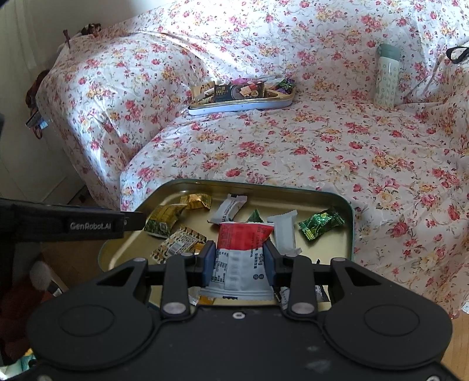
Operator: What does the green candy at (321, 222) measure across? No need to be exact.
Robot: 3cm
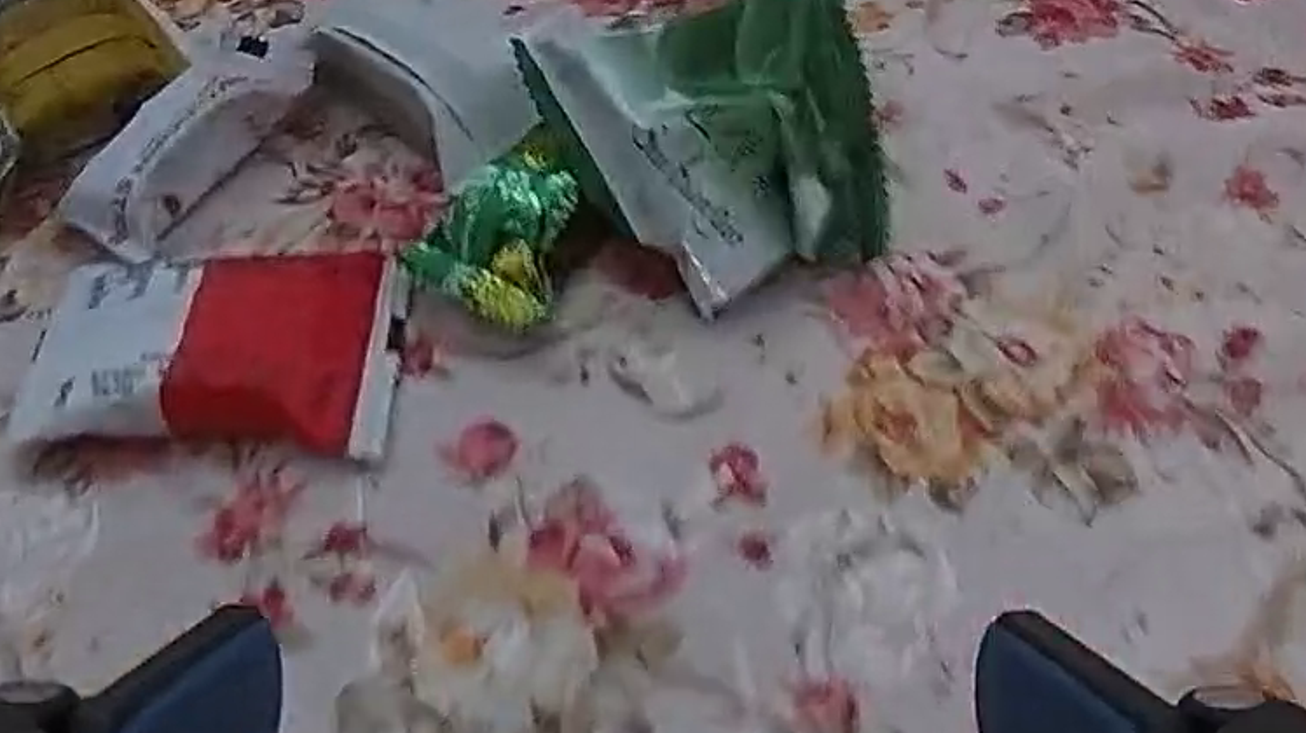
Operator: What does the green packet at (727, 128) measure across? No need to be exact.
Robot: 6cm
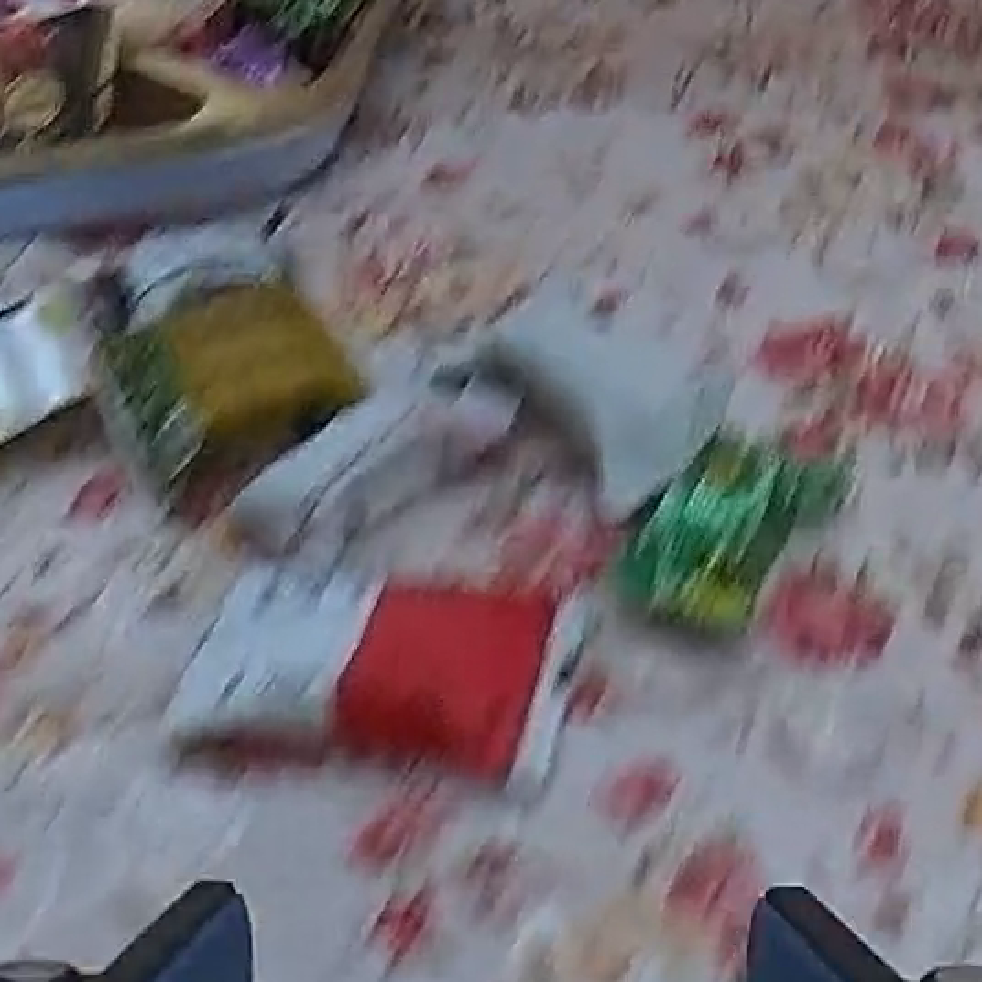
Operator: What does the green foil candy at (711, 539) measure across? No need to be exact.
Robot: 3cm
